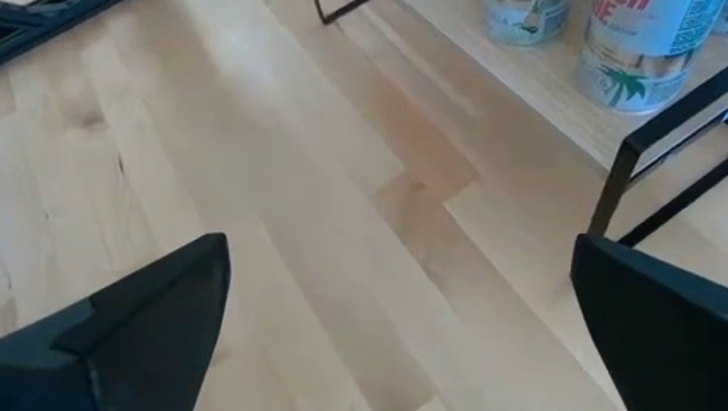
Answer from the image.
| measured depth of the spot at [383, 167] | 47.6 centimeters. |
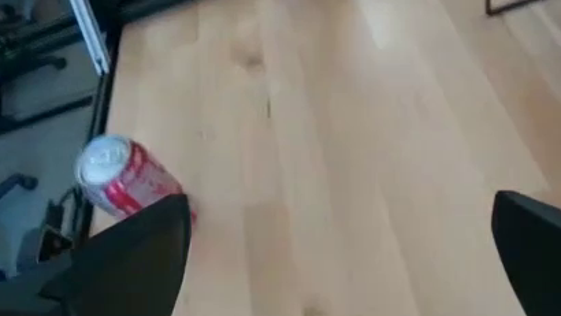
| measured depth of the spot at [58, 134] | 203.4 centimeters. |
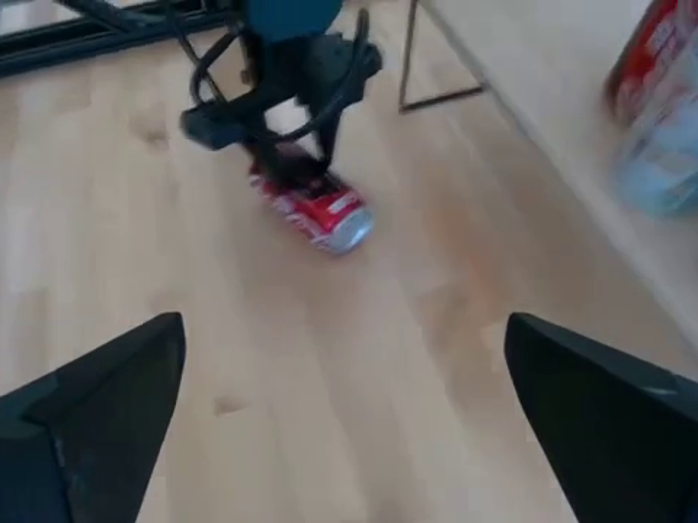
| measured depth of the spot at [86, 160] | 53.1 centimeters. |
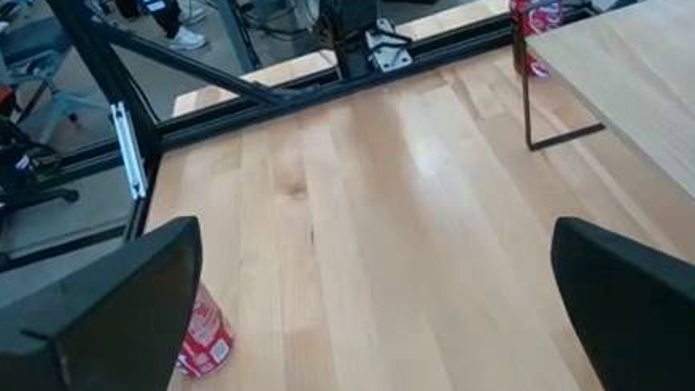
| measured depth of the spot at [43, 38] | 254.7 centimeters. |
